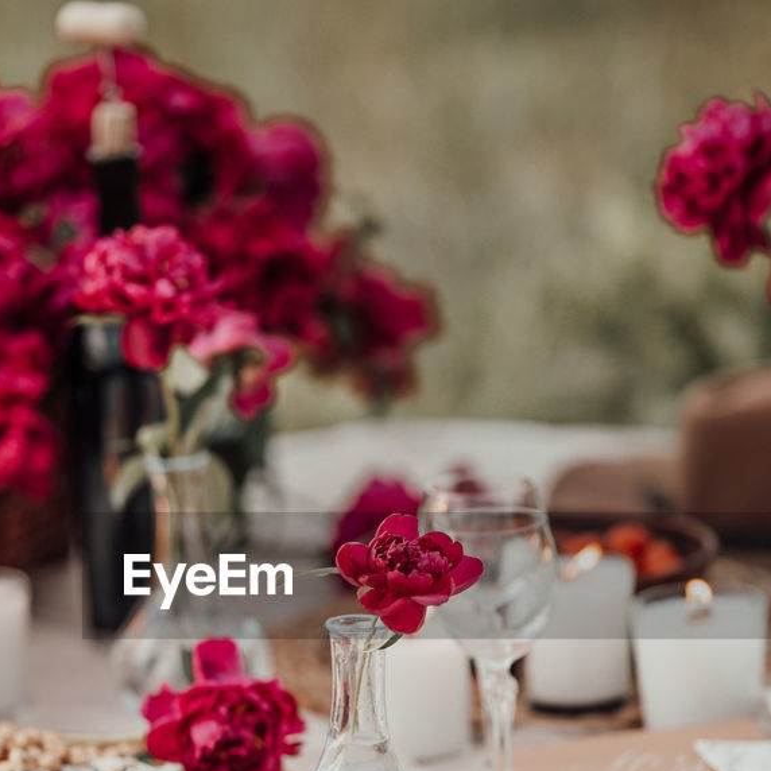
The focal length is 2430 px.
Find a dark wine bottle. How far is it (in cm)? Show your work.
Position in the image: (107, 395)
Endpoints: (107, 634), (112, 96)
Apparent span = sqrt((112 - 107)**2 + (634 - 96)**2) = 538 px
Physical span ~ 32.9 cm
Depth = focal length * physical span / apparent span = 2430 * 32.9 / 538 = 148.6 cm
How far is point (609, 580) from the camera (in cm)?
138.5
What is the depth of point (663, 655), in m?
1.326
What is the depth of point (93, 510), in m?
1.497
